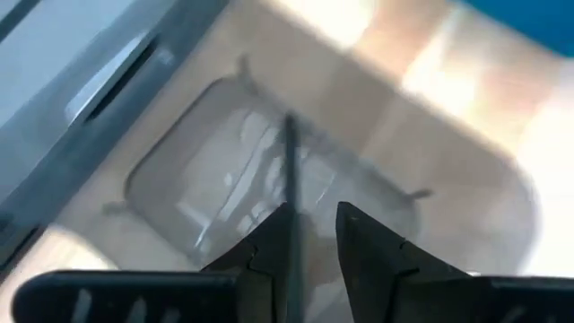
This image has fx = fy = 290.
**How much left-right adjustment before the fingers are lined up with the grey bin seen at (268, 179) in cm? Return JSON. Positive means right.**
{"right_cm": -2.4}

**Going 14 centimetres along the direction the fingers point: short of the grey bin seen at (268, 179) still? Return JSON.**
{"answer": false}

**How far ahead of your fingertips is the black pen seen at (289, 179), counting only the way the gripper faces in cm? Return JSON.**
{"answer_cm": 8.0}

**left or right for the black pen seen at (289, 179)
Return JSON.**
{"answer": "left"}

